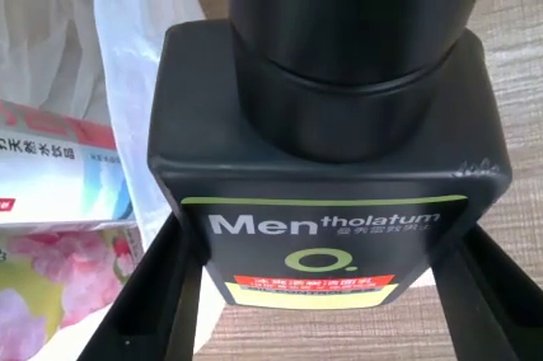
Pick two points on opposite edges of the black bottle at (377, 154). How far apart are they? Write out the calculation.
True span ≈ 6.2 cm
Endpoints: (149, 154), (506, 154)
Span in pixels = 506 - 149 = 357 px
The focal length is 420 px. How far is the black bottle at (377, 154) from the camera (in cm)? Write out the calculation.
Distance = focal length * true span / span in pixels = 420 * 6.2 / 357 = 7.3 cm
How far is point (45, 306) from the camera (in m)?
0.207
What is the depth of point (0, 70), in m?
0.291
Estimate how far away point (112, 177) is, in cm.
19.3
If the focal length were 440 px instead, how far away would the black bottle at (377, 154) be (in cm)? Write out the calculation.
Distance = focal length * true span / span in pixels = 440 * 6.2 / 357 = 7.6 cm
